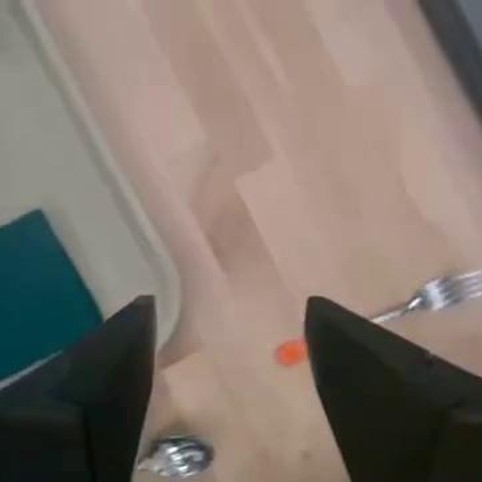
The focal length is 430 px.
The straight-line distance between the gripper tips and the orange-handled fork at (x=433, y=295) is 0.37 m.
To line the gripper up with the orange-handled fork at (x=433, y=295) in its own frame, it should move 0.22 m to the right and 0.14 m down.
